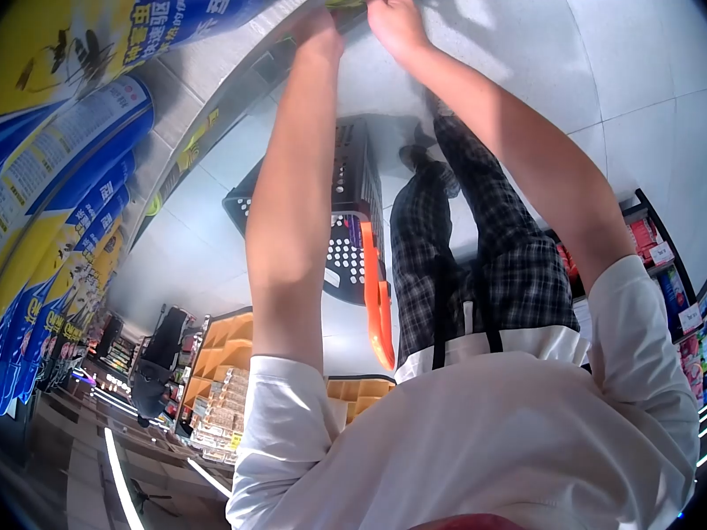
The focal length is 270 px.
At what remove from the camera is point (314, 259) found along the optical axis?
0.865 feet

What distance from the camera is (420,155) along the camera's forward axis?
3.333 feet

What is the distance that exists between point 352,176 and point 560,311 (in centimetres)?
54.0

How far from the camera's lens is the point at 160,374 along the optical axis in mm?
2410

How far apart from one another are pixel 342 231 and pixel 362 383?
0.541 m

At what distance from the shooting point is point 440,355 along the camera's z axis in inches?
17.98

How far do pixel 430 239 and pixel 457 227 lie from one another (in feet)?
2.539

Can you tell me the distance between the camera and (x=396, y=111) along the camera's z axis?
913 mm

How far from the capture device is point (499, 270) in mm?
459

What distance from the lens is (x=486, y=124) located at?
0.685 ft

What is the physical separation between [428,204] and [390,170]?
1.665ft

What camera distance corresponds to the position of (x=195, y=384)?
2458mm

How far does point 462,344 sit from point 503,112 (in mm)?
378

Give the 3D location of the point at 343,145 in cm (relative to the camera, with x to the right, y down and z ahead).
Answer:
(-3.0, -35.2, 75.7)

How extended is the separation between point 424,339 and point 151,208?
26.24 inches

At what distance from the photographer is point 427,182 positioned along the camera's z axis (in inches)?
33.83

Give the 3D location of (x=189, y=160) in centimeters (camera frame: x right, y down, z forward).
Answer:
(-43.0, -26.8, 58.3)

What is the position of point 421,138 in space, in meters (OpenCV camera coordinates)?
(0.272, -0.503, 0.987)
